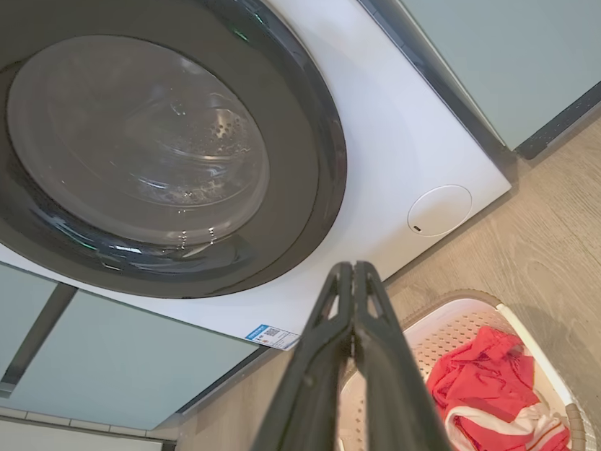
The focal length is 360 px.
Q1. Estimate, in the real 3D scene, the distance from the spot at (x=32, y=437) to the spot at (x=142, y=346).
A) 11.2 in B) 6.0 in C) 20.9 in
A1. C)

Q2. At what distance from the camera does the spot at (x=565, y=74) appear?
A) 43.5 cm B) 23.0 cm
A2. A)

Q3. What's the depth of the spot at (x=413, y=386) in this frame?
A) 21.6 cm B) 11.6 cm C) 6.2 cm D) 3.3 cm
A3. C)

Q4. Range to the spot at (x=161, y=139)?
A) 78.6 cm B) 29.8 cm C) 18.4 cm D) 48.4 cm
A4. D)

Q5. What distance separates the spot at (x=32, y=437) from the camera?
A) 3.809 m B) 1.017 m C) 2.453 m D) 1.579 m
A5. B)

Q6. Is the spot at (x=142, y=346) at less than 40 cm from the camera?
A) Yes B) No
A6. B)

